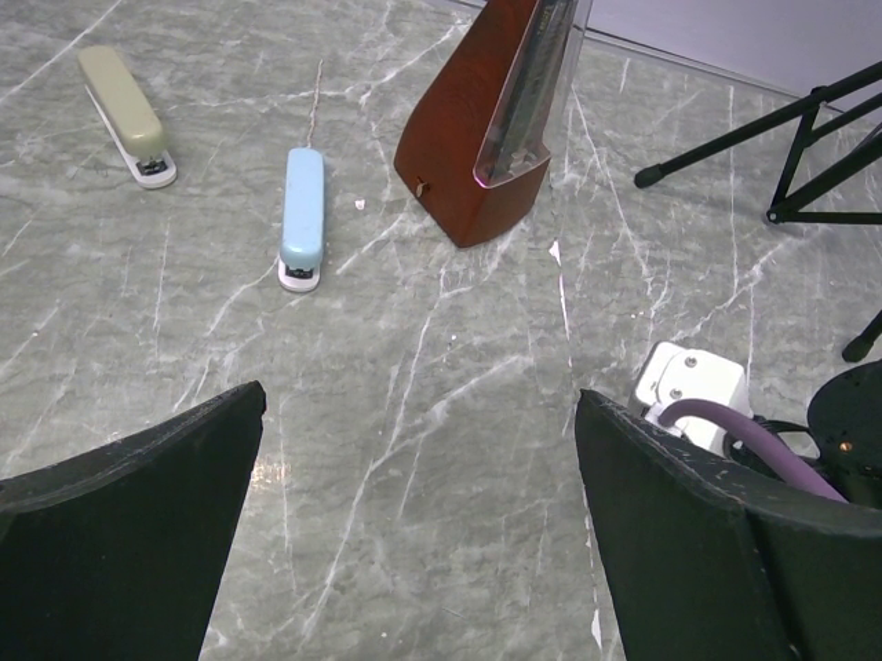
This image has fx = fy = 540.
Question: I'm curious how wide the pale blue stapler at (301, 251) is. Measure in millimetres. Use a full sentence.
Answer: Measured across, the pale blue stapler at (301, 251) comes to 27 millimetres.

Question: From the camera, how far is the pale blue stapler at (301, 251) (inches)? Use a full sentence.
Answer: In camera coordinates, the pale blue stapler at (301, 251) has a depth of 14.2 inches.

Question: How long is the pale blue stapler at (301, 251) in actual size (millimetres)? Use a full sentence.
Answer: In the real world, the longest dimension of the pale blue stapler at (301, 251) is about 107 millimetres.

